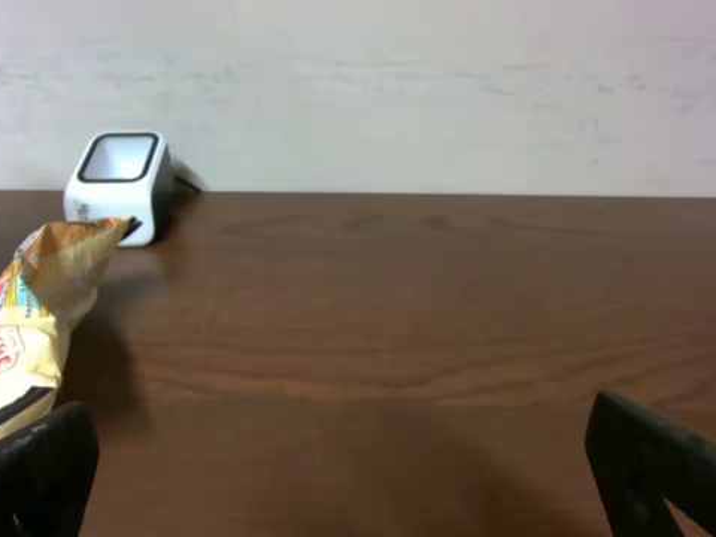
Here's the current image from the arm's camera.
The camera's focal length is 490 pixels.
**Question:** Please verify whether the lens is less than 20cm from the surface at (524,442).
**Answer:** no

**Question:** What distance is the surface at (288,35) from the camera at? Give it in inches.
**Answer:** 20.0

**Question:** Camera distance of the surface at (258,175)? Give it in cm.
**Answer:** 59.3

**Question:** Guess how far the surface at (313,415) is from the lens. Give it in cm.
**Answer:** 31.2

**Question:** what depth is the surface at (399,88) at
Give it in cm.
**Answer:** 54.2

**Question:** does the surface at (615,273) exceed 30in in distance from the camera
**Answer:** no

